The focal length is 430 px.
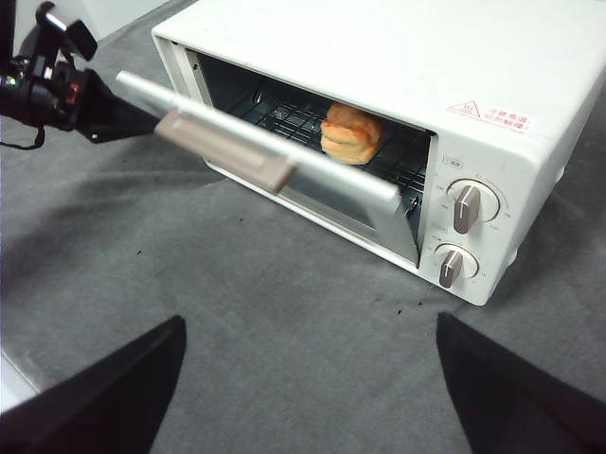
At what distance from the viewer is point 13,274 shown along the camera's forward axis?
19.69 inches

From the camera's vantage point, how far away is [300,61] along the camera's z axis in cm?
34.3

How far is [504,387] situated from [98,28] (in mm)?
996

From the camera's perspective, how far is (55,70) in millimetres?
434

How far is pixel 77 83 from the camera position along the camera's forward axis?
0.445 meters

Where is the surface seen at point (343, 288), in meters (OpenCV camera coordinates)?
(0.034, 0.065, 0.444)

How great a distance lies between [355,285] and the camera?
444mm

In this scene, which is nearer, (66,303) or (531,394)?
(531,394)

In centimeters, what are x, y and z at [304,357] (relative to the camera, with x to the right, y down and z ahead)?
(-0.6, 12.3, 40.1)

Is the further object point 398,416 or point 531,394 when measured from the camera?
point 398,416

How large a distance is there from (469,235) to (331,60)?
173 millimetres

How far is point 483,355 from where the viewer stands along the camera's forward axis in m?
0.094

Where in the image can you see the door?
(312, 184)

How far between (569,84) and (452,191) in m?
0.102

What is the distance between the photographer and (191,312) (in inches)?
17.51

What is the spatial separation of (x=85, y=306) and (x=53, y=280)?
0.207ft

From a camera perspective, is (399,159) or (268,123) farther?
(268,123)

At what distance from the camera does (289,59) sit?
13.61 inches
